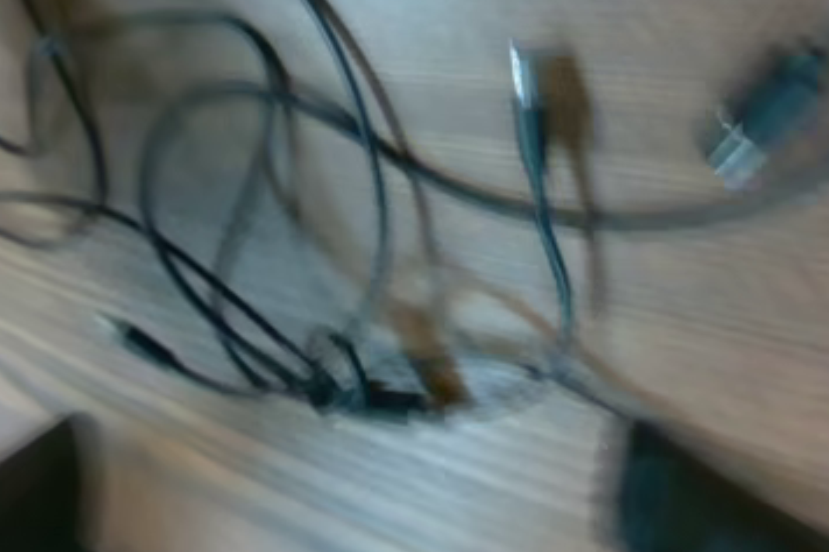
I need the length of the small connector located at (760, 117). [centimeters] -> about 3.5cm
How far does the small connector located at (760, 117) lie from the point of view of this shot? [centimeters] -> about 17.0cm
